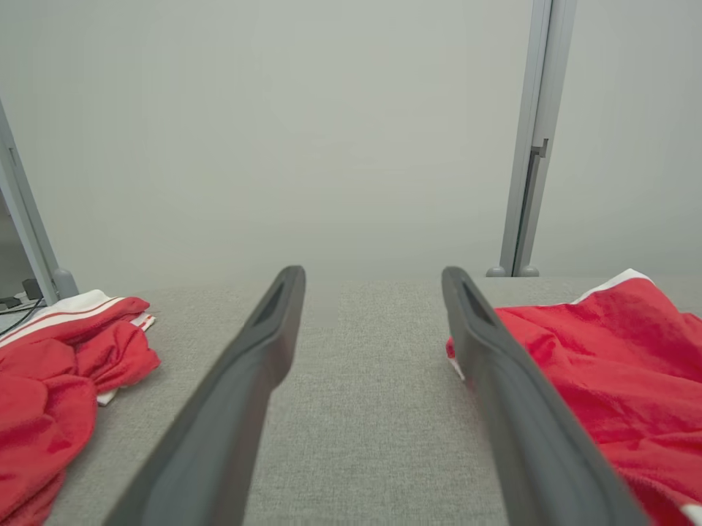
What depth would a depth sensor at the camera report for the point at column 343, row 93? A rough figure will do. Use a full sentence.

By my estimate, the point at column 343, row 93 is 62 cm from the camera.

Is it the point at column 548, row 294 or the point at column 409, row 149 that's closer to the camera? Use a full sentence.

Between the point at column 409, row 149 and the point at column 548, row 294, the nearer to the camera turns out to be the point at column 548, row 294.

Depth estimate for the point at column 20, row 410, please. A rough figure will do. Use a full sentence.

The point at column 20, row 410 is at a depth of 23 cm.

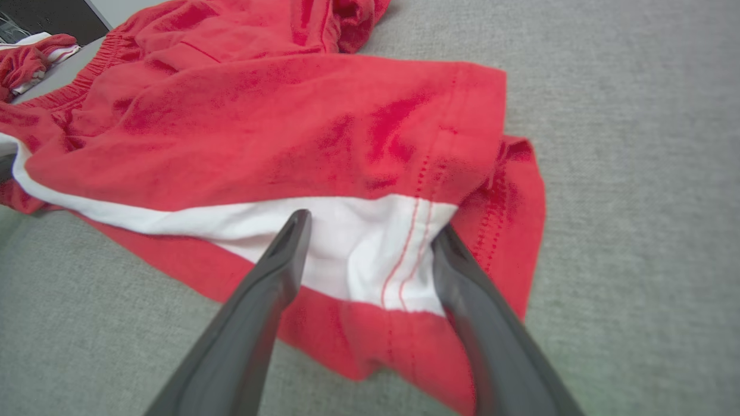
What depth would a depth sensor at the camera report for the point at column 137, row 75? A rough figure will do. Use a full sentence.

By my estimate, the point at column 137, row 75 is 16 cm from the camera.

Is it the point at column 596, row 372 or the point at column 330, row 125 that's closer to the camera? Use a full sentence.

Between the point at column 330, row 125 and the point at column 596, row 372, the nearer to the camera turns out to be the point at column 596, row 372.

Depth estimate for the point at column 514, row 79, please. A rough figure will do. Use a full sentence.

The point at column 514, row 79 is at a depth of 13 cm.

